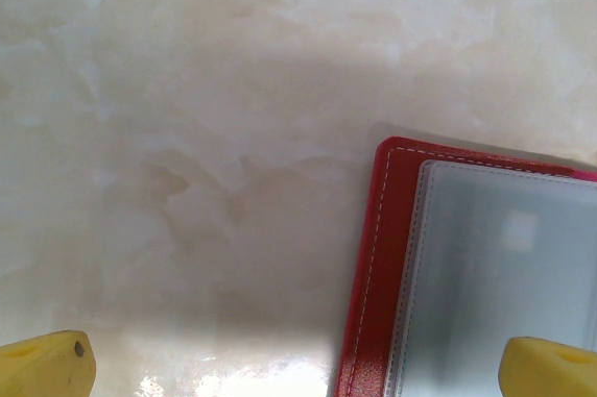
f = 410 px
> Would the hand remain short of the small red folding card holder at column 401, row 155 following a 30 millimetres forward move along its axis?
yes
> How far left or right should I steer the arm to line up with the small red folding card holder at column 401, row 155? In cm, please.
right: 3.0 centimetres
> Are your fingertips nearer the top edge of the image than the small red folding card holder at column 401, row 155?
no
